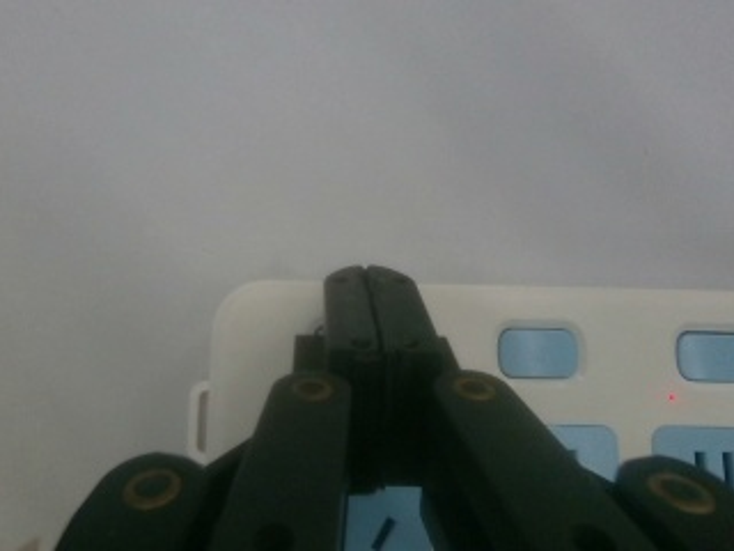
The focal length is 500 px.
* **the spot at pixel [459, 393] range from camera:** 73 millimeters
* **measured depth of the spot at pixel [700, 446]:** 120 millimeters
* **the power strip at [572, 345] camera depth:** 120 millimeters
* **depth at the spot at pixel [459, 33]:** 160 millimeters
